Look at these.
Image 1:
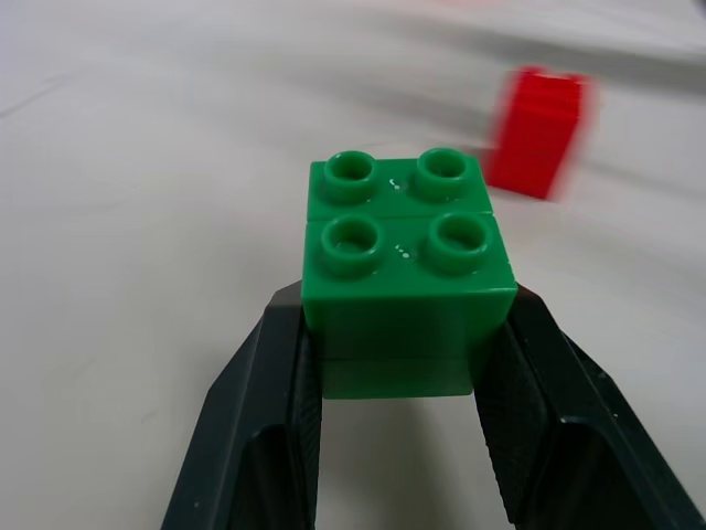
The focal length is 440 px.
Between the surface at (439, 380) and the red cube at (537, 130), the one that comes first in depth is the surface at (439, 380).
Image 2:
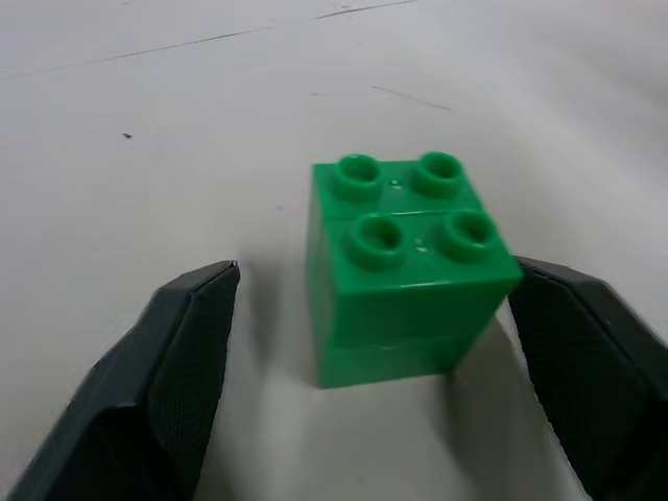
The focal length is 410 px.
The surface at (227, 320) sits 9.3 centimeters from the camera.
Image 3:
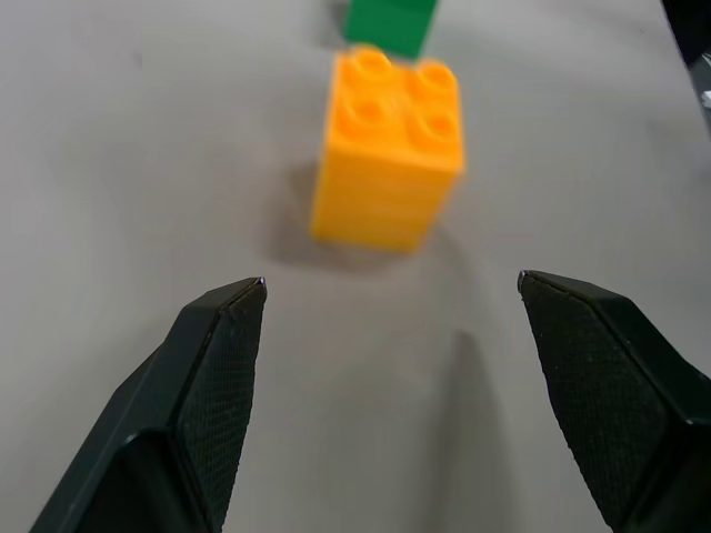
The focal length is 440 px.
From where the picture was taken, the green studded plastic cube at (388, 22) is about 16.3 centimeters away.
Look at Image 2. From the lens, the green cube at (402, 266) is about 7.1 centimeters away.
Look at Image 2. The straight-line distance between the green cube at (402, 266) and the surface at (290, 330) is 4.1 centimeters.
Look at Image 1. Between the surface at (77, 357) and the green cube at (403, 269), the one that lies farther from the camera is the surface at (77, 357).
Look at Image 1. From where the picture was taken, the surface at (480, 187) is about 8.2 centimeters away.
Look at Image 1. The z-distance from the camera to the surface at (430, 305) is 6.8 centimeters.
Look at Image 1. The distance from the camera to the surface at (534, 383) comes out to 6.2 centimeters.
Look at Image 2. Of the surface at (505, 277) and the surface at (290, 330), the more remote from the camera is the surface at (290, 330).
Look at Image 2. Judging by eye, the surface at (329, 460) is 8.3 centimeters from the camera.
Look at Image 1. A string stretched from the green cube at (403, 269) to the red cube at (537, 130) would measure 12.6 centimeters.
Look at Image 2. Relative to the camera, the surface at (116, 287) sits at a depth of 10.4 centimeters.
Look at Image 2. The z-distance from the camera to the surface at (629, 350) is 6.1 centimeters.
